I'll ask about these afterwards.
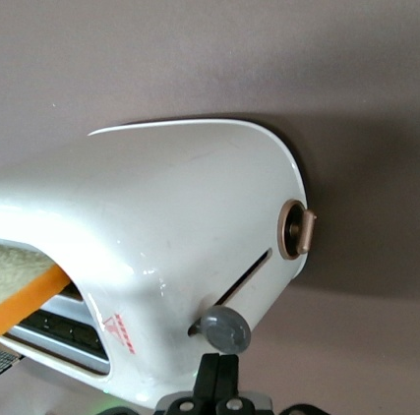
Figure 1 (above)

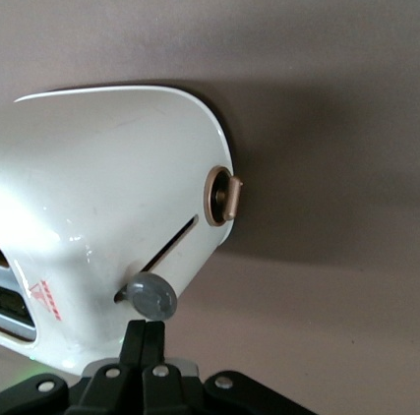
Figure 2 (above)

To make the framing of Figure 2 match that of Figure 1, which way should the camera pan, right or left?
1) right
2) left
2
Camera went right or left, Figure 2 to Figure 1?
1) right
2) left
2
